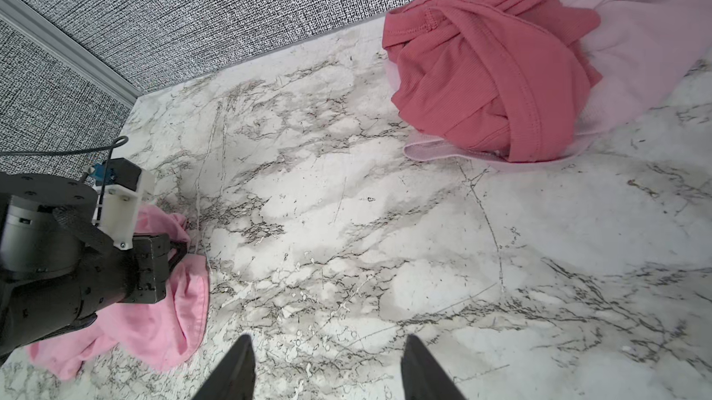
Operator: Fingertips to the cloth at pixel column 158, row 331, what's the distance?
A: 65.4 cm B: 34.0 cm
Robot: B: 34.0 cm
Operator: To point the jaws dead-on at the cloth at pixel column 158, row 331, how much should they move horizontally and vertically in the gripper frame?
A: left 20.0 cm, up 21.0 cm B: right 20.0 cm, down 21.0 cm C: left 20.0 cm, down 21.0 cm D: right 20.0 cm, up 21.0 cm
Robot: C: left 20.0 cm, down 21.0 cm
